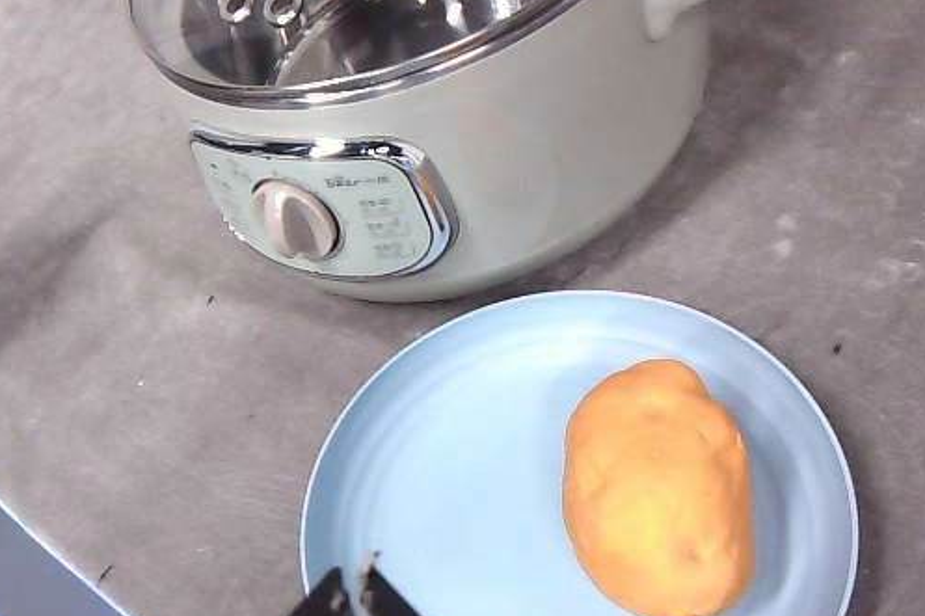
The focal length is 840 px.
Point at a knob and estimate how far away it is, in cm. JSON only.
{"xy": [298, 224], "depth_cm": 34.6}
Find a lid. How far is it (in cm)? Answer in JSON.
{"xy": [192, 25], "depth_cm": 39.5}
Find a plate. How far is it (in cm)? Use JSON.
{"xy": [436, 477], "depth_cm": 35.9}
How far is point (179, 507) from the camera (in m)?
0.40
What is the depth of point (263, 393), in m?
0.42
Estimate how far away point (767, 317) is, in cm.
35.0
